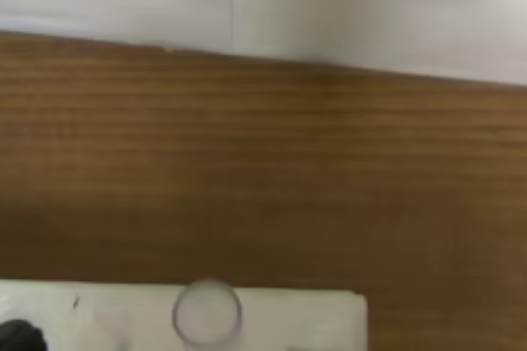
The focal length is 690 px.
**Can you estimate how wide the tube actually is?**
Around 2.1 cm

